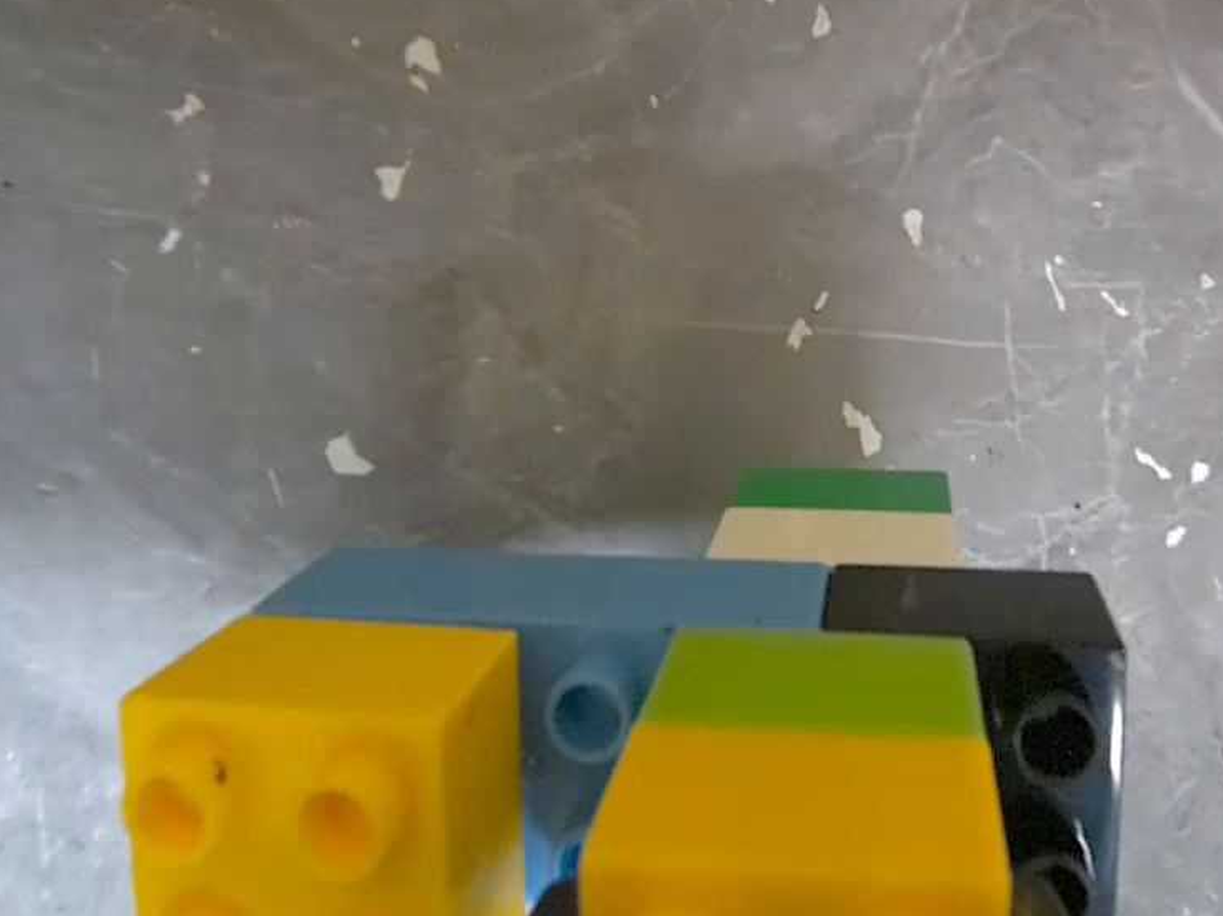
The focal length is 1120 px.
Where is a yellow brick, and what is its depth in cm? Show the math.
Location: (322, 741)
Edge pixels: (133, 841), (519, 833)
Size in pixels = sqrt((519 - 133)^2 + (841 - 833)^2) = 386 px
True size: about 3.4 cm
Distance from the camera = focal length * true size / size in pixels = 1120 * 3.4 / 386 = 9.9 cm
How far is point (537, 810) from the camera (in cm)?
11.6
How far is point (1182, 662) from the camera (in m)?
0.242
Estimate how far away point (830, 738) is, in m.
0.094
